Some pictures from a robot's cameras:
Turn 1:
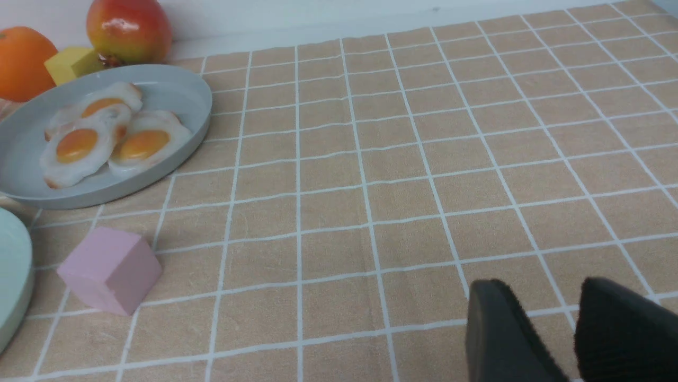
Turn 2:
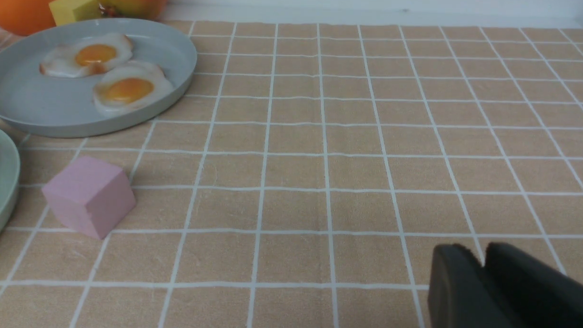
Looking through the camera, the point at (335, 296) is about 25.3 centimeters away.
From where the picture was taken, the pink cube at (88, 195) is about 26.3 centimeters away.
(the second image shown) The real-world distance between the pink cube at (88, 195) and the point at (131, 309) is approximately 7.3 centimeters.
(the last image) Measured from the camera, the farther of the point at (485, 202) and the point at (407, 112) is the point at (407, 112).
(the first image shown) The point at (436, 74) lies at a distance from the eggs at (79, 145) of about 31.2 centimeters.
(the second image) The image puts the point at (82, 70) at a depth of 42.0 centimeters.
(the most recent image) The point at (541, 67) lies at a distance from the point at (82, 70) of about 46.2 centimeters.
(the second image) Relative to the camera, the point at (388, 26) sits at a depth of 51.9 centimeters.
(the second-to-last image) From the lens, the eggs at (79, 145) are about 38.5 centimeters away.
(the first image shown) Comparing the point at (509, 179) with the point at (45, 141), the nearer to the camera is the point at (509, 179).
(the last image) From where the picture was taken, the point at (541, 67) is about 45.1 centimeters away.
